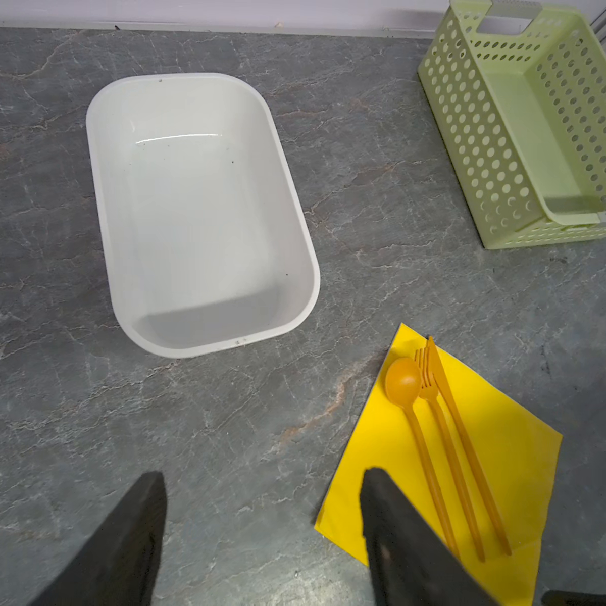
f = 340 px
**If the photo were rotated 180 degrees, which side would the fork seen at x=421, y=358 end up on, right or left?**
left

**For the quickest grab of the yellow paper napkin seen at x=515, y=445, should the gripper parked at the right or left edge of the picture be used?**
right

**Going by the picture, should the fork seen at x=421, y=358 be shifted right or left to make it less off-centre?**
left

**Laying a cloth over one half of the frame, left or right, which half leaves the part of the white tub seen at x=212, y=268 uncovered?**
right

